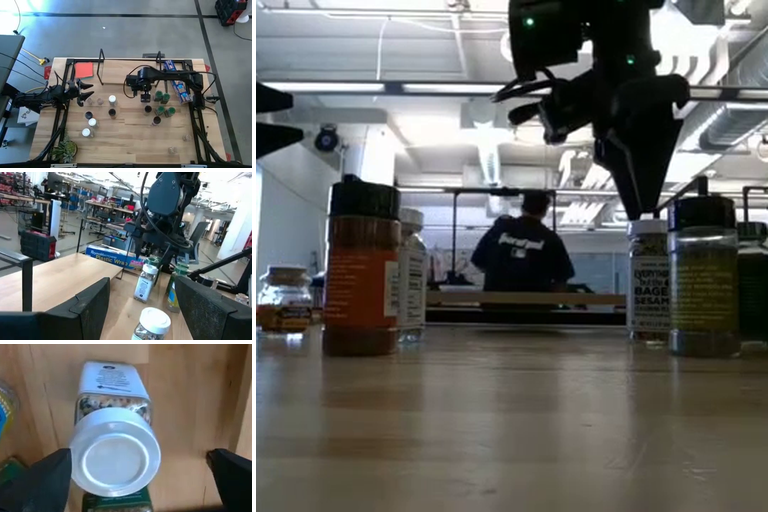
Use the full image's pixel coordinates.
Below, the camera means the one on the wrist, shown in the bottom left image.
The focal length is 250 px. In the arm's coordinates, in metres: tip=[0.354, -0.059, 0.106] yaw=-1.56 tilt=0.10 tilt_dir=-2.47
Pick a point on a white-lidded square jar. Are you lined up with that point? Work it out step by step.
White-lidded square jar: at (114, 455)
Where the gripper would land: (140, 449)
Offset right in the image ≈ -0.012 m
Offset up in the image ≈ -0.003 m
Image right, in the arm's axes = (cos(yaw), sin(yaw)) = (cos(-1.56), sin(-1.56)) = (0.011, -1.000)
Image up, in the arm's axes = (-sin(yaw), cos(yaw)) = (1.000, 0.011)
Move = offset right × image right + offset up × image up = -0.012 × (0.011, -1.000) + (-0.003) × (1.000, 0.011) = (-0.003, 0.012) m
New position = tip + move = (0.354, -0.059) + (-0.003, 0.012) = (0.351, -0.047) m
Length of the move = √((-0.003)² + 0.012²) = 0.012 m
Lined up (within 0.02 m)? 0.012 < 0.02, so yes
